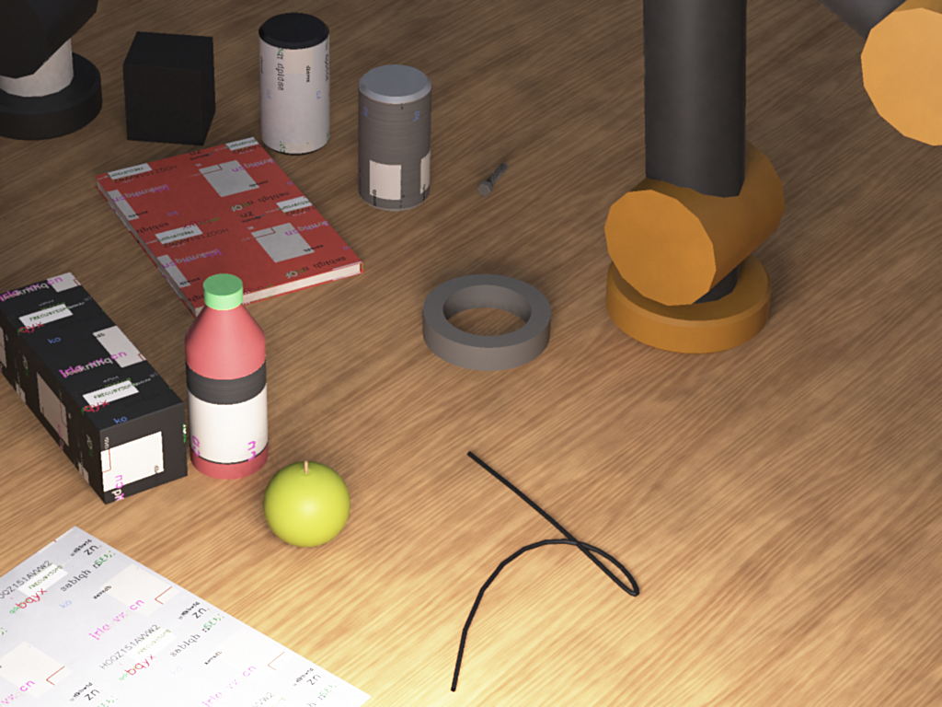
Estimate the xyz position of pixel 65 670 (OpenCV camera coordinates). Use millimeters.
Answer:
(-292, 229, 1815)

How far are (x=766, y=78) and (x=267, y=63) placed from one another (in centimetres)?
52.6

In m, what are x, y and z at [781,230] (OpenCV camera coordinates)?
(0.285, -0.113, 2.311)

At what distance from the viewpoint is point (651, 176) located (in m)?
2.11

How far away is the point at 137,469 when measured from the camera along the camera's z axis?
1.97m

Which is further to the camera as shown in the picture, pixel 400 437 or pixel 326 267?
pixel 326 267

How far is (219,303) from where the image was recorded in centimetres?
191.6

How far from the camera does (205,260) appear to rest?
2224mm

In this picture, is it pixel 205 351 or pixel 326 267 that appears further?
pixel 326 267

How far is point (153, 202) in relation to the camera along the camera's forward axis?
2.30 m

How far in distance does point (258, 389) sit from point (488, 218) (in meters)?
0.42

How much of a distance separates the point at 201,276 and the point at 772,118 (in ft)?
2.03

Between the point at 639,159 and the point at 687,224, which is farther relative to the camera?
the point at 639,159

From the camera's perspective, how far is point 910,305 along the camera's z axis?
2.22 metres

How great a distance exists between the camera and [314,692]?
1803 mm

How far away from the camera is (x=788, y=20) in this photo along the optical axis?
263.7cm

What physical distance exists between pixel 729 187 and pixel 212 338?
0.47m
